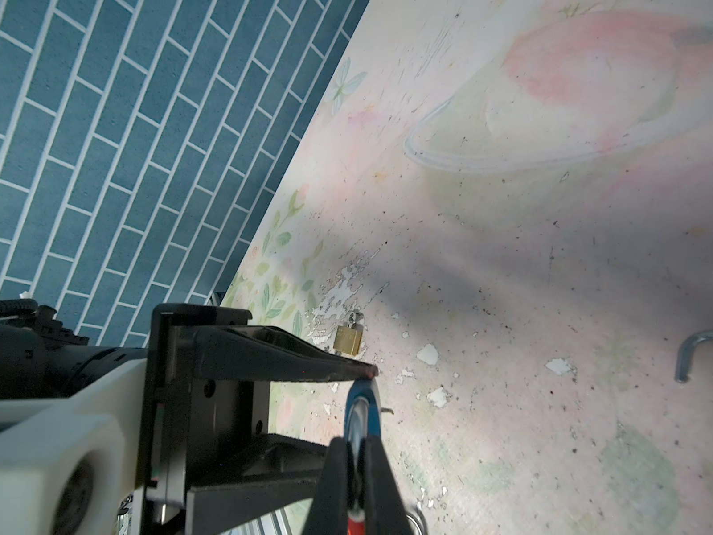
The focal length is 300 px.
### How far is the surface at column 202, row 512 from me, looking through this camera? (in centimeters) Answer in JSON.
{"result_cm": 11.6}

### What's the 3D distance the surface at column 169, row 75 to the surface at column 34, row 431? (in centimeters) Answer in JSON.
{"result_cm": 62.3}

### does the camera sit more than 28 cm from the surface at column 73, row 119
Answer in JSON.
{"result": true}

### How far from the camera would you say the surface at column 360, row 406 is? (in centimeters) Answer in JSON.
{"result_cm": 10.4}

